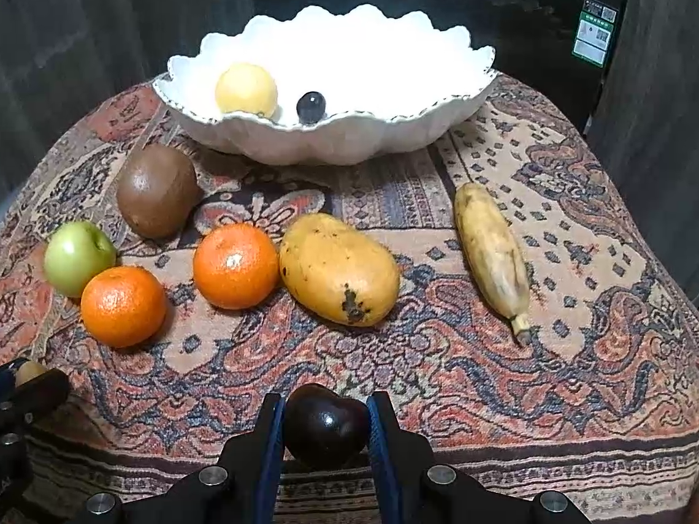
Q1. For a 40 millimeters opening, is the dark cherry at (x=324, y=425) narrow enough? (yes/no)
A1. yes

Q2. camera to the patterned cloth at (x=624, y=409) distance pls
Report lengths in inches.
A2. ~5.8 inches

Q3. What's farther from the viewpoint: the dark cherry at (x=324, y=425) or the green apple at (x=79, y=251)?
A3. the green apple

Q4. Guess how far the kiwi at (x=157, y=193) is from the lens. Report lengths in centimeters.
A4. ~20.7 centimeters

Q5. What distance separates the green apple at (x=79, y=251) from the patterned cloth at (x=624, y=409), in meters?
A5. ~0.318 meters

